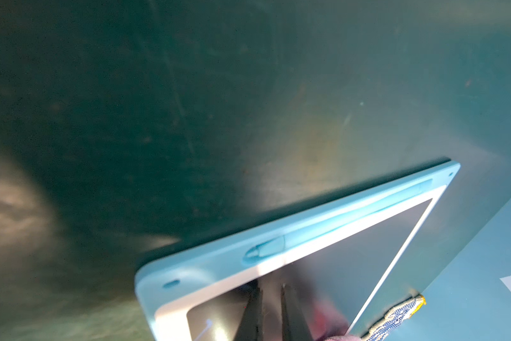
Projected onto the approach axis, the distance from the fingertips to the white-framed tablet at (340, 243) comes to 0.8 in.
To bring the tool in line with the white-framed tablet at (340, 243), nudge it right.
